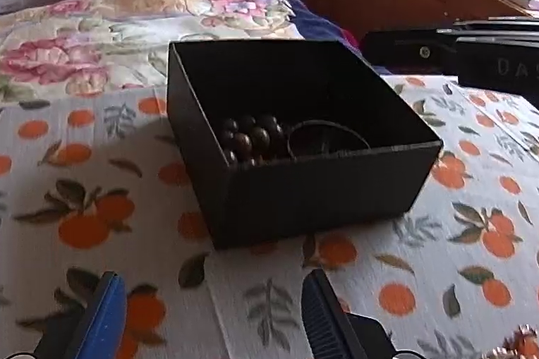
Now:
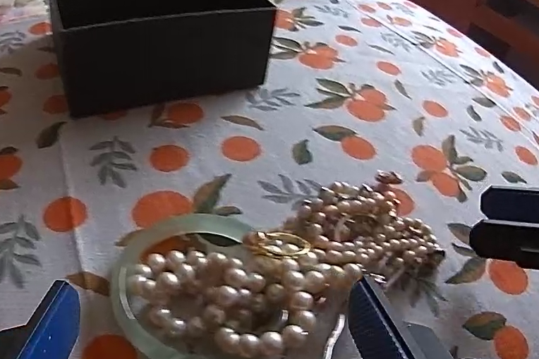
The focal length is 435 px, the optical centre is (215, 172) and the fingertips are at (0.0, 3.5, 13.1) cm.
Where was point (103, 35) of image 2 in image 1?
[274, 173]
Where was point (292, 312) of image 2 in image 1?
out of view
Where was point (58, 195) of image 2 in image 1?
[216, 358]
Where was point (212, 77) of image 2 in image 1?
[369, 212]
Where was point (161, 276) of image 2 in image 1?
out of view
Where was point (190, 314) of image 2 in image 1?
out of view
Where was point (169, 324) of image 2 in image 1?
out of view
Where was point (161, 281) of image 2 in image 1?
out of view
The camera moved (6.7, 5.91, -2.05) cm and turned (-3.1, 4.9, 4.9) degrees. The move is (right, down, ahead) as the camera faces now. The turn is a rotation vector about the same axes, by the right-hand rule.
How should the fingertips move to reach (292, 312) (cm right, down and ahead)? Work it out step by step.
Match in image 1: out of view, so can't triangulate
Depth by eye ≈ 14.3 cm
Right of the camera ≈ 2.7 cm
Down from the camera ≈ 4.8 cm
Offset = (right, down, depth) − fingertips = (2.7, 4.8, 14.3) − (0.0, 3.5, 13.1) = (2.7, 1.3, 1.2) cm
Would the fingertips close on that exact spot? maybe
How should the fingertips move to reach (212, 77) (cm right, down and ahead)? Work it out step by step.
Match in image 1: (369, 212)
Lens distortion: small
With the camera's turn undone = (369, 212) rotated by (3.1, -4.9, -4.9) degrees = (330, 176)
Shift in x = 330 − 212 = 118 px
Pixels from centre = 330 − 215 = 115 px
Depth = (focal length × move right − pixels from centre × move ahead) ÷ shift = (435 × 6.7 − 115 × (-2.05)) ÷ 118 = (2914.5 − (-235.75)) ÷ 118 = 3150.25 ÷ 118 = 26.7 cm
Right of the camera = (x − centre x) × depth ÷ focal length = (212 − 215) × 26.7 ÷ 435 = -0.2 cm
Down from the camera = (y − centre y) × depth ÷ focal length = (77 − 172) × 26.7 ÷ 435 = -5.8 cm
Offset = (right, down, depth) − fingertips = (-0.2, -5.8, 26.7) − (0.0, 3.5, 13.1) = (-0.2, -9.3, 13.6) cm
Would the fingertips close on that exact spot? no
